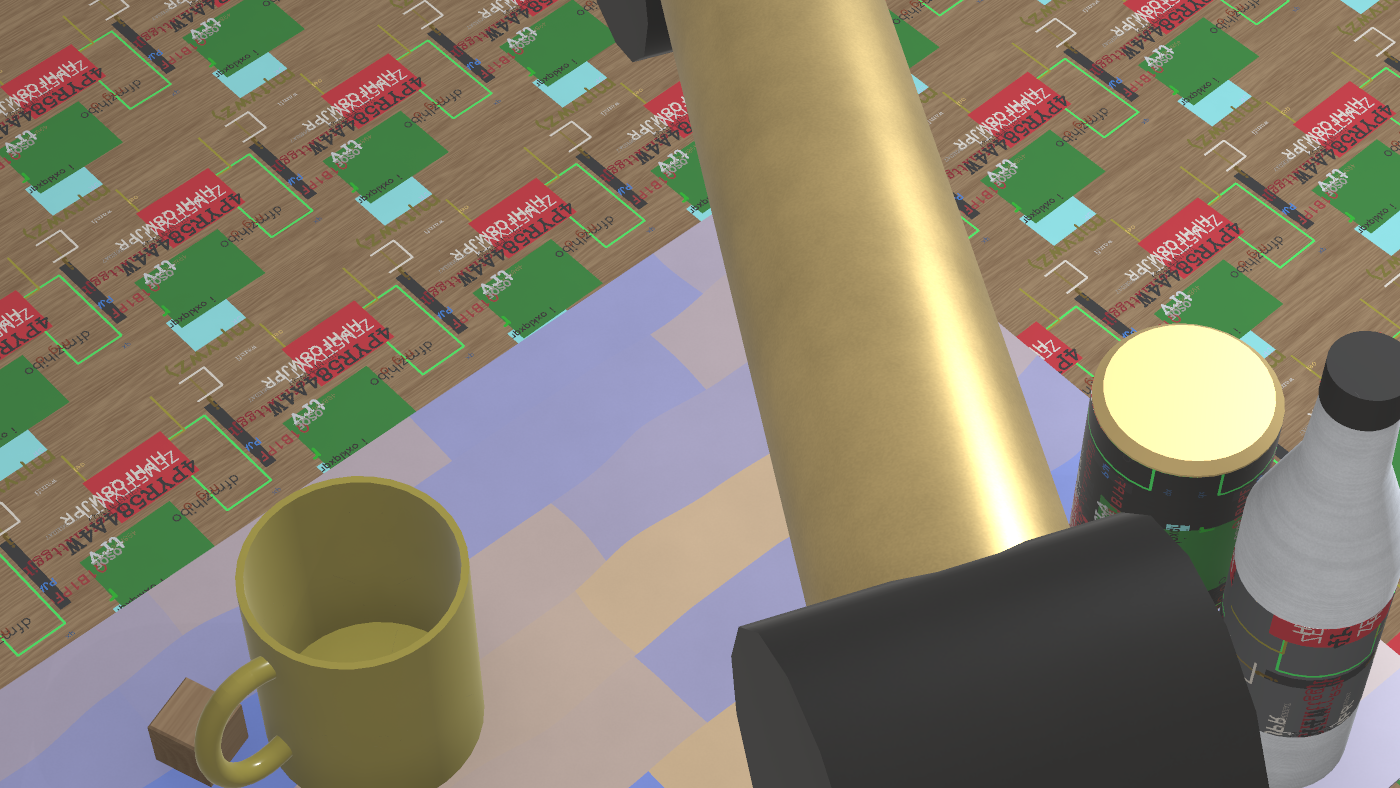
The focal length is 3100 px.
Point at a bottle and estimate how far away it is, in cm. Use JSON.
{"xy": [1320, 564], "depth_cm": 109.3}
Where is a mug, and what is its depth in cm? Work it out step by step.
Pixel: (353, 605)
Endpoints: (245, 632), (476, 632)
Apparent span = 476 - 245 = 231 px
Actual span ≈ 8.7 cm
Distance from the camera = focal length × actual span / apparent span = 3100 × 8.7 / 231 = 116.8 cm
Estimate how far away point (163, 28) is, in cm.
255.9
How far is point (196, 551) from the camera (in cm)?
224.0
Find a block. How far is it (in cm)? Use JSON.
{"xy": [182, 727], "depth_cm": 119.5}
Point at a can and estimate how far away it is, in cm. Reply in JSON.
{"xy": [1180, 438], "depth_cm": 117.5}
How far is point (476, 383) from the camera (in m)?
1.330
